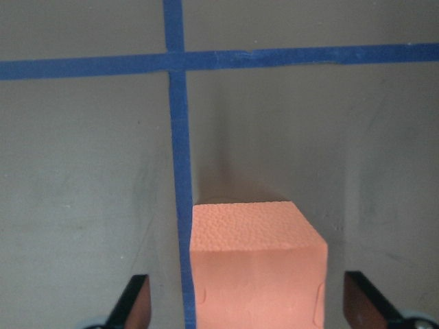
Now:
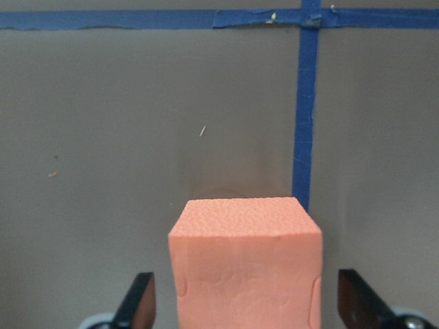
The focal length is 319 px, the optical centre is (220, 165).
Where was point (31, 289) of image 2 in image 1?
out of view
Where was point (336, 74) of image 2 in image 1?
out of view
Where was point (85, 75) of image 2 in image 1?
out of view
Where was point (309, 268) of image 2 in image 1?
moved
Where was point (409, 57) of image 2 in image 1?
out of view
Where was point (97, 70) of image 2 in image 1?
out of view
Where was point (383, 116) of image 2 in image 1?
out of view
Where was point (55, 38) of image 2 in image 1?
out of view
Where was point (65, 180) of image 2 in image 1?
out of view
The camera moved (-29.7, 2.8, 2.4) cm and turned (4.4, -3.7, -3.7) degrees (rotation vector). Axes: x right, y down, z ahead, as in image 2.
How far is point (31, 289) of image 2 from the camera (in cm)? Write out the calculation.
Match in image 1: out of view, so can't triangulate
Depth by eye ≈ 19.2 cm
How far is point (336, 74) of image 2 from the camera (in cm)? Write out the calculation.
Match in image 1: out of view, so can't triangulate
Depth by eye ≈ 16.9 cm
